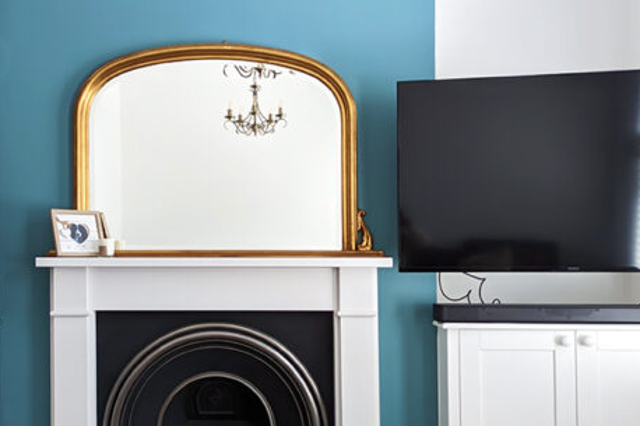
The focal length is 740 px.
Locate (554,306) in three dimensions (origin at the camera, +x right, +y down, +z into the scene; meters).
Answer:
(0.80, 0.32, 2.63)

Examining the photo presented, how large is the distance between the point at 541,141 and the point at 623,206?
34cm

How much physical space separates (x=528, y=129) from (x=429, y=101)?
0.35 meters

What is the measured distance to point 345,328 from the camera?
2634 mm

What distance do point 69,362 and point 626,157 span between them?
2032 millimetres

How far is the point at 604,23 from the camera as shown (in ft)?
9.78

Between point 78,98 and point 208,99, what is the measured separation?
479 millimetres

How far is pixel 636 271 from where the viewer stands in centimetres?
255

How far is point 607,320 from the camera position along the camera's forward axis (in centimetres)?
261

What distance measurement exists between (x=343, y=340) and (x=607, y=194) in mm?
1012

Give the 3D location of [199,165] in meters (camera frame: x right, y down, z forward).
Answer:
(-0.44, -0.17, 2.71)

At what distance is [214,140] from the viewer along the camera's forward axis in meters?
2.73

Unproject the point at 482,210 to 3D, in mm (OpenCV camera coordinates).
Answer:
(554, -8, 2614)

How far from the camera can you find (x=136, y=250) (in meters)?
2.66

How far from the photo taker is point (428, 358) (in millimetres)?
2783

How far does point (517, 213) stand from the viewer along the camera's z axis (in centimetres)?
261

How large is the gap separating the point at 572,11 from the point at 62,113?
1.98 m

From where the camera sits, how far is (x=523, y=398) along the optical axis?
8.53 feet
